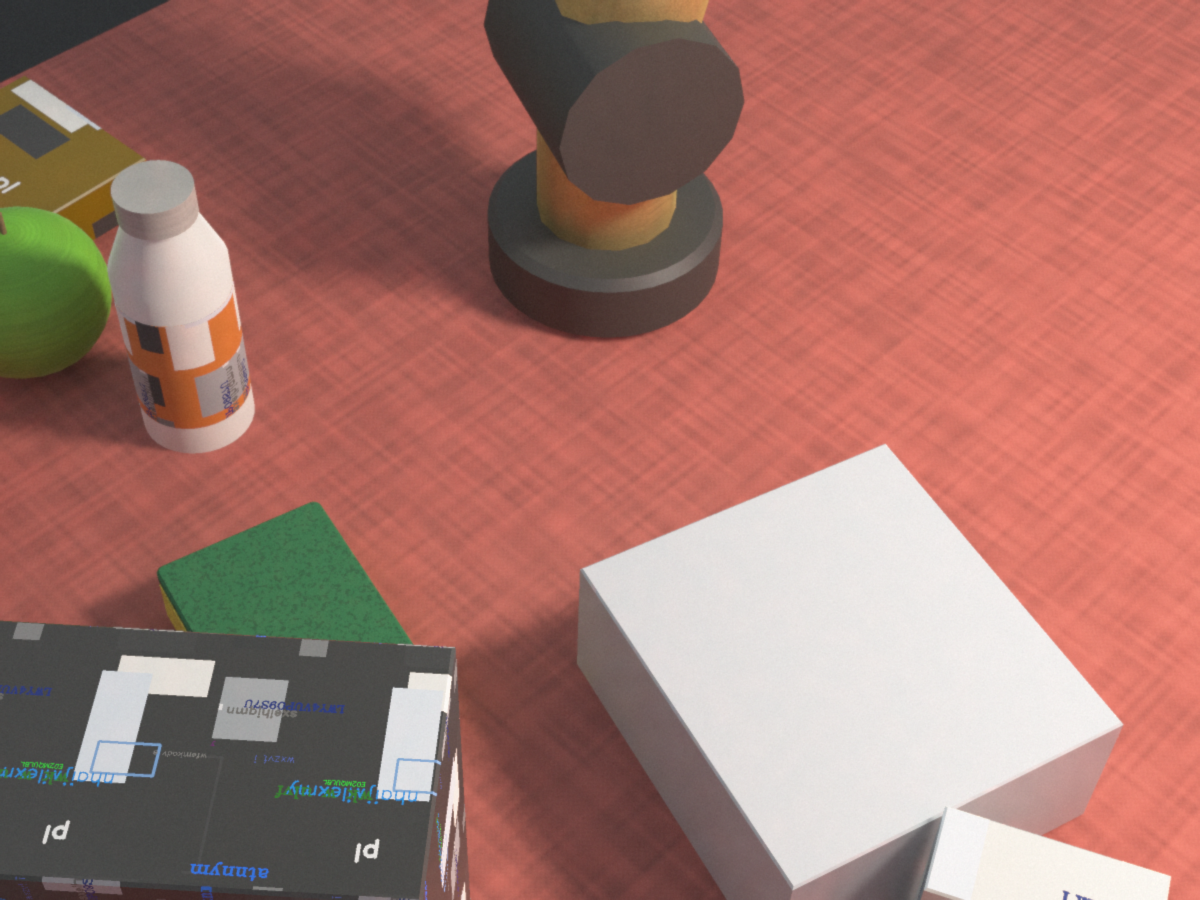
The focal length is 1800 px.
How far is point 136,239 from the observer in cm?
66.4

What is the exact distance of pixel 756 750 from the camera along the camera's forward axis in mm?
582

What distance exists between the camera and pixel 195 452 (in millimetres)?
737

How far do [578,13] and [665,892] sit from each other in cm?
33.2

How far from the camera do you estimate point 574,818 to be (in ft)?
2.070

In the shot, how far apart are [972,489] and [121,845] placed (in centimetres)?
44.5

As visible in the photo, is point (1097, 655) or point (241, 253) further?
point (241, 253)

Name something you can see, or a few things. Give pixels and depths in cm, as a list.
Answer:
- bottle (178, 312): 67.8 cm

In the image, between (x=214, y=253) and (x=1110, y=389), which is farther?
(x=1110, y=389)

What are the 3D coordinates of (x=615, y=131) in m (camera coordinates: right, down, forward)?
(0.006, -0.125, 0.705)

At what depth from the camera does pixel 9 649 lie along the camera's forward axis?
1.337 ft

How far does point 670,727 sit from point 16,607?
26.1cm

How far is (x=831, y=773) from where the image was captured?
57.7 centimetres

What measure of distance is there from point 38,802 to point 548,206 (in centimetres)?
44.1

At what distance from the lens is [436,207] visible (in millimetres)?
842

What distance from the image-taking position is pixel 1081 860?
1.808ft

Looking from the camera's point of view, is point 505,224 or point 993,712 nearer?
point 993,712

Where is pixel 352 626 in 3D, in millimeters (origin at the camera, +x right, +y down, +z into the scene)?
(-89, 64, 649)
